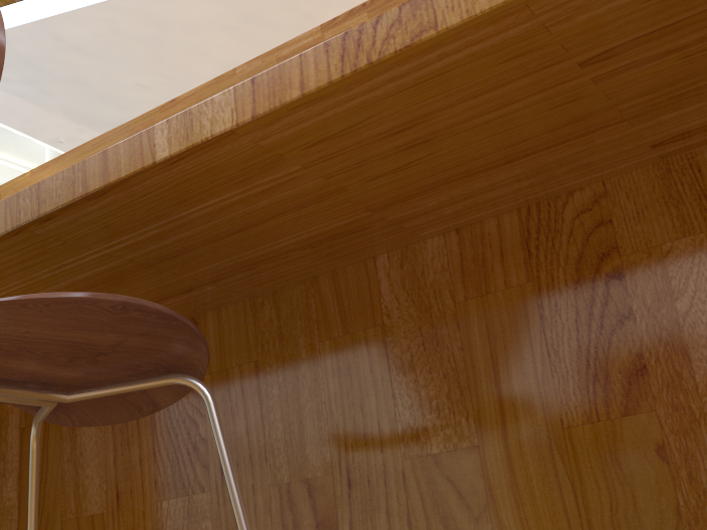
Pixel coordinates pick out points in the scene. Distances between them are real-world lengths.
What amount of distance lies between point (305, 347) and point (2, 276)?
1.47 ft

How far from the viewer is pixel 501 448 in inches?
45.5

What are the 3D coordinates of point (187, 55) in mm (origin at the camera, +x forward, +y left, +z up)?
(7084, 1325, 1670)

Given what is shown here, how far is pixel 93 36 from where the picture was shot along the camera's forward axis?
6.90m

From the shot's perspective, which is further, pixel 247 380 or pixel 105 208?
pixel 247 380

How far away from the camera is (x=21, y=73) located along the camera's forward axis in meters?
7.83

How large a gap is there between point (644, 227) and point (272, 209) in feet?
1.53

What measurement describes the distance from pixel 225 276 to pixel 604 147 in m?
0.58

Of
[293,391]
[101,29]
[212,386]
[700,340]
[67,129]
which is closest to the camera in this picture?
[700,340]

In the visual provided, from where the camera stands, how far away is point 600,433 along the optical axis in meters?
1.09

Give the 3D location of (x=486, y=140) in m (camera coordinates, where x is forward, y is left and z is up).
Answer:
(1.01, -0.15, 0.14)

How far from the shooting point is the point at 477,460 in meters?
1.17

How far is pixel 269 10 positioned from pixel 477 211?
17.4ft

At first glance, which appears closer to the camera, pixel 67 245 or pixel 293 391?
pixel 67 245

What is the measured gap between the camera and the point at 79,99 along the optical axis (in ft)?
27.3

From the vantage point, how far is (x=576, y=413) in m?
1.11

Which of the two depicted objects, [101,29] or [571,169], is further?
[101,29]

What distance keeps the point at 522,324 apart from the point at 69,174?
0.60m

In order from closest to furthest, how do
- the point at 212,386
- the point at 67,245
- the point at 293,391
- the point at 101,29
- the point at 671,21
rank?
the point at 671,21 < the point at 67,245 < the point at 293,391 < the point at 212,386 < the point at 101,29

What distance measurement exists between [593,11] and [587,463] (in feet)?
1.83

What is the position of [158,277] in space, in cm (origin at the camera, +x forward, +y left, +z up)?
(130, 29, -2)

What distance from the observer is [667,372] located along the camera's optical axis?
1.06m

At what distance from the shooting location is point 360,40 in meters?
0.84
